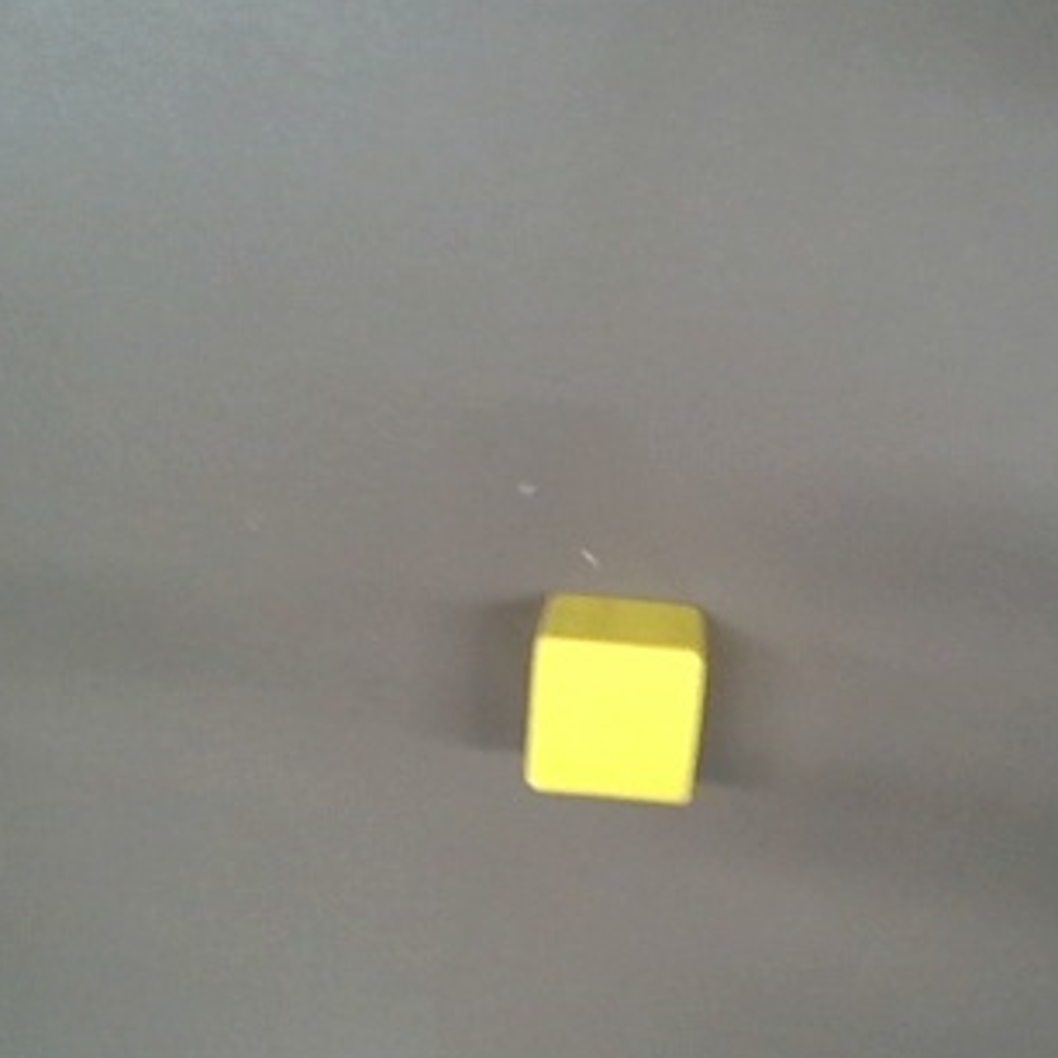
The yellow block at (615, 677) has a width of 5.0 cm.
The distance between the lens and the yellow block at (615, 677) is 39.4 cm.
